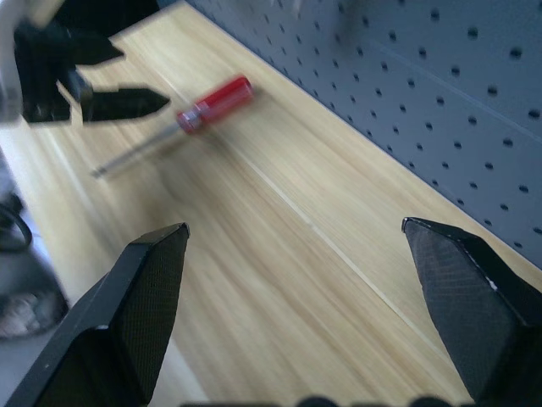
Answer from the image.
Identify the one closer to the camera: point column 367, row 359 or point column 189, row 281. point column 367, row 359
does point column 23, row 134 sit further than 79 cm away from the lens no
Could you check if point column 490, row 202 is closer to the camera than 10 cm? no
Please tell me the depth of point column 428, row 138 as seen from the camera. 25.2 cm
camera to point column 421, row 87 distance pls 22.9 cm
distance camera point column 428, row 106 23.4 cm
